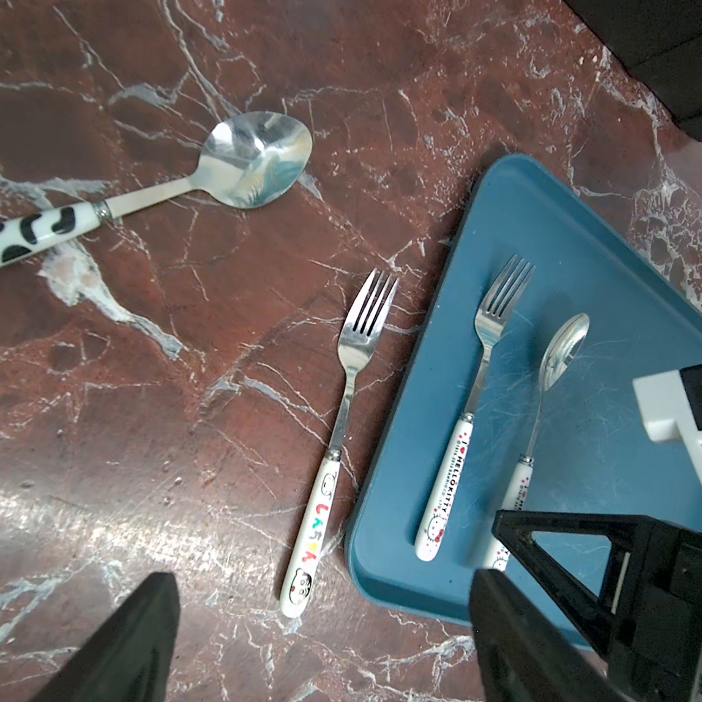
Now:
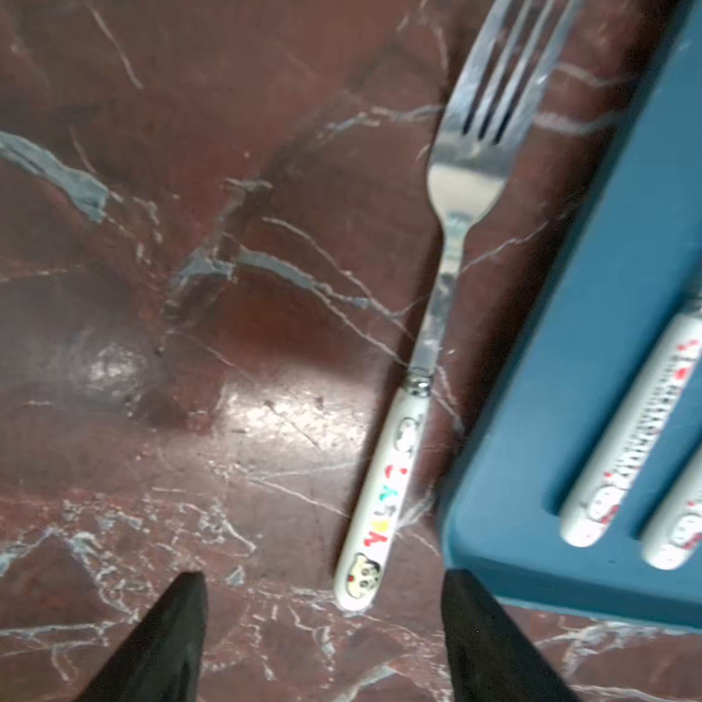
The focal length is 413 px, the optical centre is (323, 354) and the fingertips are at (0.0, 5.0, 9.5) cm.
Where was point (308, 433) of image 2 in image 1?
[271, 486]
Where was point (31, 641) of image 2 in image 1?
[48, 663]
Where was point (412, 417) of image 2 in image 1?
[331, 473]
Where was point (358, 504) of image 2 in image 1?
[299, 534]
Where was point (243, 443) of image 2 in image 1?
[232, 492]
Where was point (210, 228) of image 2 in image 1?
[230, 366]
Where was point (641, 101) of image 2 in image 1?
[427, 320]
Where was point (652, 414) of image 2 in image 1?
[452, 473]
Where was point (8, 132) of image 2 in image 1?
[139, 315]
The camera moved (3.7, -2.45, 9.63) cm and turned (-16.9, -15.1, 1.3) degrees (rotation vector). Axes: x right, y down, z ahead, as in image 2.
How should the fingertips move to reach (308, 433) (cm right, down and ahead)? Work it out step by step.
Match in image 1: (271, 486)
Lens distortion: small
Corrected for the turn = (271, 486) rotated by (16.9, 15.1, -1.3) degrees = (383, 359)
Parallax in x = 383 - 308 = 75 px
Pixels from centre = 383 - 323 = 60 px
Depth = (focal length * move right - pixels from centre * move ahead) / parallax = (413 * 3.7 - 60 * 9.63) / 75 = (1528.1 - 577.8) / 75 = 950.3 / 75 = 12.7 cm
Right of the camera = (x - centre x) * depth / focal length = (308 - 323) * 12.7 / 413 = -0.5 cm
Down from the camera = (y - centre y) * depth / focal length = (433 - 354) * 12.7 / 413 = 2.4 cm
Offset = (right, down, depth) - fingertips = (-0.5, 2.4, 12.7) - (0.0, 5.0, 9.5) = (-0.5, -2.6, 3.2) cm
Between the fingers? no
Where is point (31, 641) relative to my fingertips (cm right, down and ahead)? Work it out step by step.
Match in image 1: (48, 663)
Lens distortion: small
Corrected for the turn = (48, 663) rotated by (16.9, 15.1, -1.3) degrees = (214, 485)
Parallax in x = 214 - 31 = 183 px
Pixels from centre = 214 - 323 = -109 px
Depth = (focal length * move right - pixels from centre * move ahead) / parallax = (413 * 3.7 - (-109) * 9.63) / 183 = (1528.1 - (-1049.67)) / 183 = 2577.77 / 183 = 14.1 cm
Right of the camera ~ -10.0 cm
Down from the camera ~ 9.2 cm
Offset = (right, down, depth) - fingertips = (-10.0, 9.2, 14.1) - (0.0, 5.0, 9.5) = (-10.0, 4.2, 4.6) cm
Between the fingers? no
